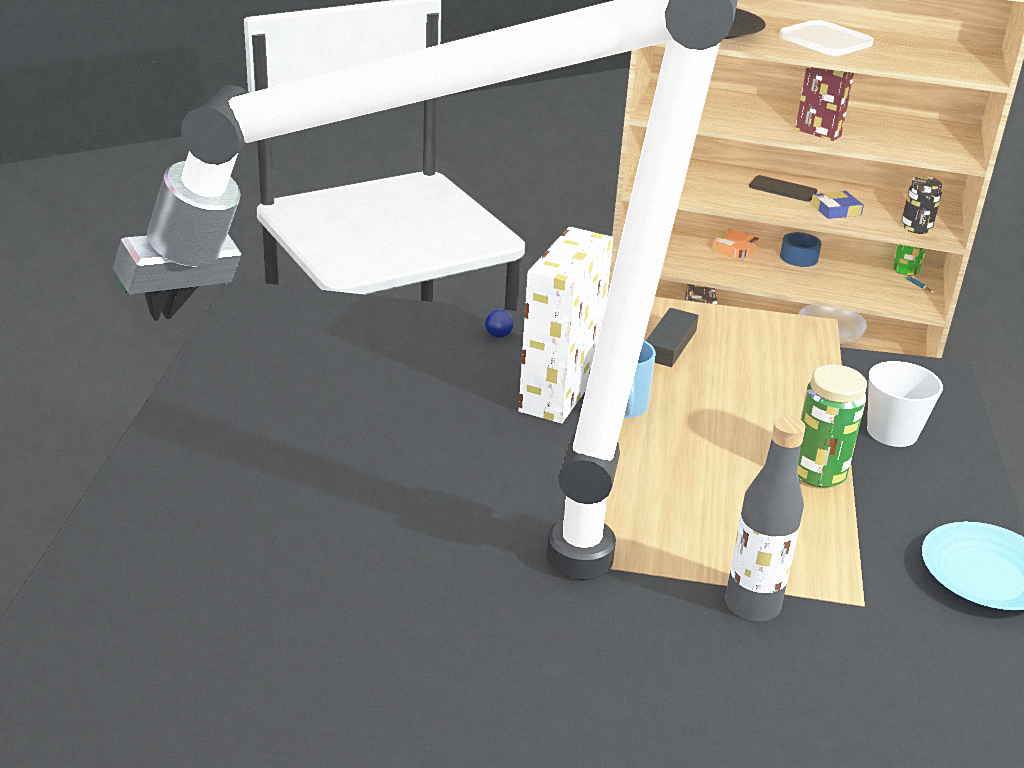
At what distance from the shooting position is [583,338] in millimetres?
1633

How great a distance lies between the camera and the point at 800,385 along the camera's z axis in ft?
5.740

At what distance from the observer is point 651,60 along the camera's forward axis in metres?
3.090

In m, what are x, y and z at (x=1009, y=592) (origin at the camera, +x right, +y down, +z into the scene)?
(0.543, 0.228, 1.412)

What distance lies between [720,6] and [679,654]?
63.7cm

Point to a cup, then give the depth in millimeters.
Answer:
(896, 412), 1605 millimeters

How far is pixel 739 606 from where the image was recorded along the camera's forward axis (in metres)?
1.355

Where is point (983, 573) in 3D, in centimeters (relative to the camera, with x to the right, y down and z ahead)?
(52.4, 21.1, 143.6)

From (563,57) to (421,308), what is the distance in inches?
31.74

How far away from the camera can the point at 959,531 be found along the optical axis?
4.849 ft

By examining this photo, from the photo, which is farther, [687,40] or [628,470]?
[628,470]

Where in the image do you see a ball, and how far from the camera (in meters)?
(499,323), 1.790 meters

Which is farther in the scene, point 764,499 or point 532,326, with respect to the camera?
point 532,326

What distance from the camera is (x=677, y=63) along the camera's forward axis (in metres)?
1.091

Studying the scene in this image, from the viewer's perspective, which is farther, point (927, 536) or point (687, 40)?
point (927, 536)

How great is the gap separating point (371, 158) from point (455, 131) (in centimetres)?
36.2

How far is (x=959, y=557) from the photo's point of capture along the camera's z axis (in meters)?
1.457

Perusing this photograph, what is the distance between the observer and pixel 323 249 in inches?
100.39

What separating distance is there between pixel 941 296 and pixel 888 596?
183.5 centimetres
